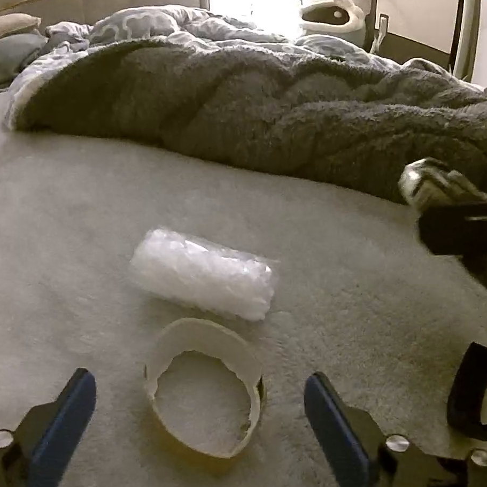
Please check if the empty tape roll core's width goes beyond 10 centimetres. True or false?

False

depth from camera for the grey bed sheet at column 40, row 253
Reply in plain English.

It's about 19.2 centimetres away.

Ranking the rumpled dark fleece blanket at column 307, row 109 and the empty tape roll core by distance from the camera, which comes out farther? Reply in plain English.

The rumpled dark fleece blanket is the more distant one.

